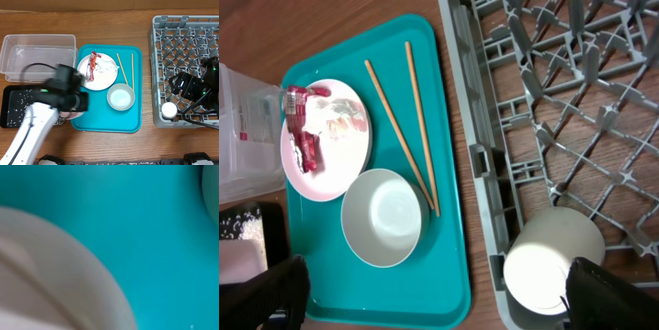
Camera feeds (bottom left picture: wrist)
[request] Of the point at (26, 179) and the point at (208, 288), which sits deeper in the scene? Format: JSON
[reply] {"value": "point at (208, 288)"}
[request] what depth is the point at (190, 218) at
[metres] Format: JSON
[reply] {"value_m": 0.217}
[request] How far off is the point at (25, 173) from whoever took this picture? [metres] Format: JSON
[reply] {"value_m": 0.193}
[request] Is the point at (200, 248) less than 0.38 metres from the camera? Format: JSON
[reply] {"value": true}
